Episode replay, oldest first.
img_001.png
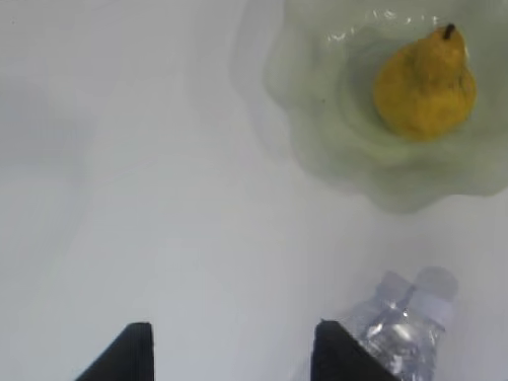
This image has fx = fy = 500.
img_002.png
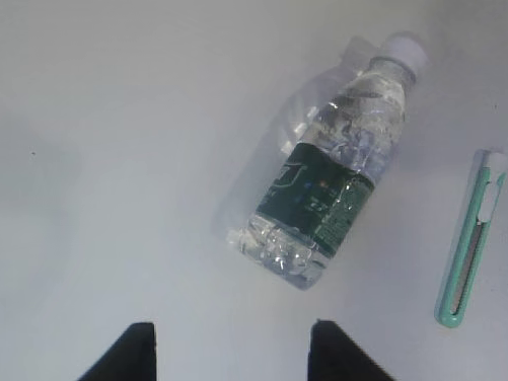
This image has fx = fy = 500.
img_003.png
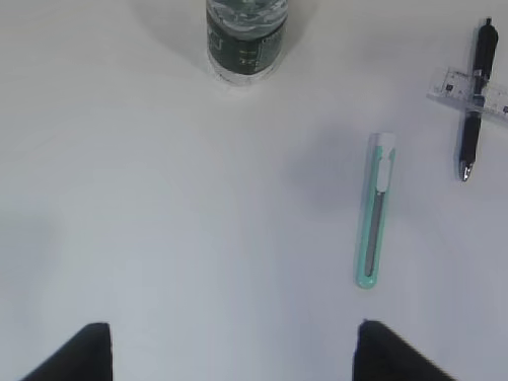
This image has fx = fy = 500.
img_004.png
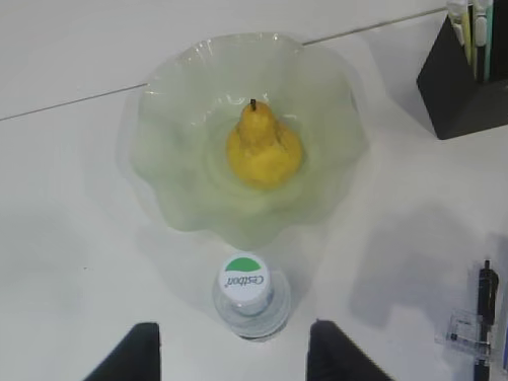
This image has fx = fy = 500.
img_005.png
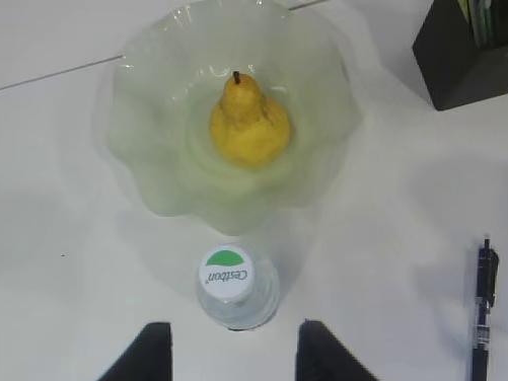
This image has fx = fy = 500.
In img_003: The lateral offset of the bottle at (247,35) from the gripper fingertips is 1.2cm to the right.
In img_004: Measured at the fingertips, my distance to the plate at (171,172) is 38.4cm.
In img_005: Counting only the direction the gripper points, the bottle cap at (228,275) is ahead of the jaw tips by 14.8cm.
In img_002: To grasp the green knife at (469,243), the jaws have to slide right.
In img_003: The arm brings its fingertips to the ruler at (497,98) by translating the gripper 22.8cm to the right, 2.1cm up and 33.7cm forward.
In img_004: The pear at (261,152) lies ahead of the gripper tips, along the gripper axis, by 34.1cm.
